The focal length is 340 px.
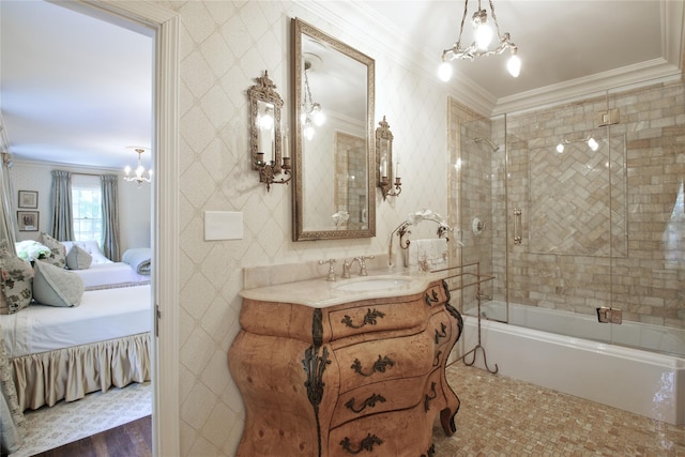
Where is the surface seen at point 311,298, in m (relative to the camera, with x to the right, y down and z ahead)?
(-0.13, 0.29, 1.38)

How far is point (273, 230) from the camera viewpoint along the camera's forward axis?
1.74 meters

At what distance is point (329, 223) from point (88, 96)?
2.95m

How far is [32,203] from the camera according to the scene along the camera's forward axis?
241 inches

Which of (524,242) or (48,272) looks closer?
(48,272)

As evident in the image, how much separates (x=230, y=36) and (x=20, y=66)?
88.4 inches

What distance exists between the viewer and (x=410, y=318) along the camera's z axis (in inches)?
58.8

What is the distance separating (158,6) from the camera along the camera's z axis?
4.44 feet

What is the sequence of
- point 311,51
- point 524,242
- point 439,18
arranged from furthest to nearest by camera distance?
point 524,242
point 439,18
point 311,51

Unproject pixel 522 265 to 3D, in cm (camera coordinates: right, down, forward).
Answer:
(189, 39, 352)

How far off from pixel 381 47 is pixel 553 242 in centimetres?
253

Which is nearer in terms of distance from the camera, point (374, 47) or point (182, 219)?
point (182, 219)

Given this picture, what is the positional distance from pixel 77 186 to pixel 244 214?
6987 millimetres

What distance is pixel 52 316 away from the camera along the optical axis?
2.55m

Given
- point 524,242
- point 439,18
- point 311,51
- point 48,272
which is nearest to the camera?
point 311,51

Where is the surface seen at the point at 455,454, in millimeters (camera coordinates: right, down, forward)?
(603, 1206, 1790)

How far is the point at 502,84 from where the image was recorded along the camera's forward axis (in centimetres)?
334

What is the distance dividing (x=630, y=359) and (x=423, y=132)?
2.16 metres

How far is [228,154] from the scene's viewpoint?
5.12 feet

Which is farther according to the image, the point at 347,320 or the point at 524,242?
the point at 524,242

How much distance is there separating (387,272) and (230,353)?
1075mm

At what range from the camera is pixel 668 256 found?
265 centimetres

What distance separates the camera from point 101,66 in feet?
8.65
